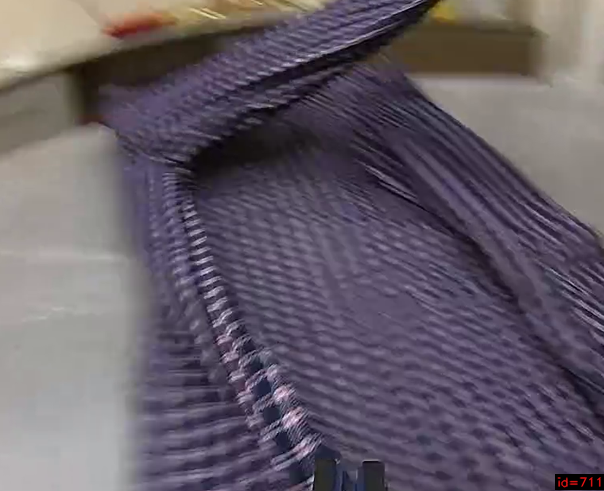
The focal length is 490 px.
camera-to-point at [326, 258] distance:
310 mm.
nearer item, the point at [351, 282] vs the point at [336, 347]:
The point at [336, 347].
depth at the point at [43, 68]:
1367 mm.
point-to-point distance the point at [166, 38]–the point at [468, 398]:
1537 mm.
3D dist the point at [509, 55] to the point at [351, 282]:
1688 mm.
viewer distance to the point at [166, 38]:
1452 mm.
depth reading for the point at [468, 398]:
210 mm.
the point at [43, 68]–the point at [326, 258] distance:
1487 mm.
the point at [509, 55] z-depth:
1621 mm.
